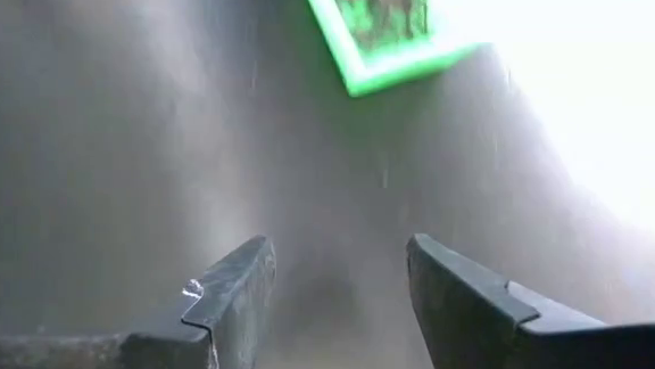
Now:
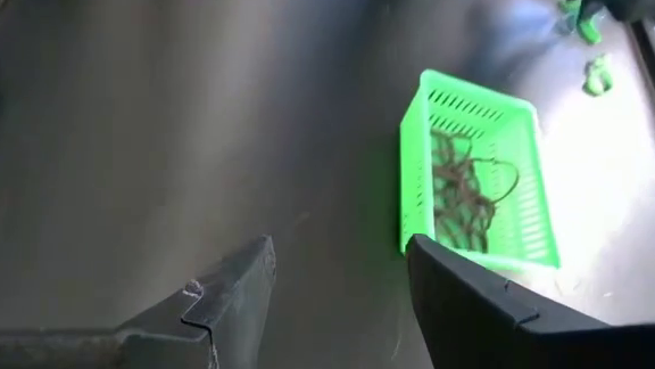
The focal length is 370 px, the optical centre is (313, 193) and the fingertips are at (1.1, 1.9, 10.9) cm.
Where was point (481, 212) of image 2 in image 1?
[413, 5]
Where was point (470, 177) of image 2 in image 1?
out of view
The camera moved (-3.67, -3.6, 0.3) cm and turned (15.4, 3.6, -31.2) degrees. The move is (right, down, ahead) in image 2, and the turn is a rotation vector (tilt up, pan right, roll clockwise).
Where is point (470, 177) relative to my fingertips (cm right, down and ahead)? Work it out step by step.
Match in image 1: out of view, so can't triangulate
Depth ≈ 33.1 cm
Right of the camera = (x − centre x) × depth ÷ focal length = (470 − 313) × 33.1 ÷ 370 = 14.0 cm
Down from the camera = (y − centre y) × depth ÷ focal length = (177 − 193) × 33.1 ÷ 370 = -1.4 cm
Offset = (right, down, depth) − fingertips = (14.0, -1.4, 33.1) − (1.1, 1.9, 10.9) = (12.9, -3.3, 22.2) cm
Is that point where the fingertips would close? no
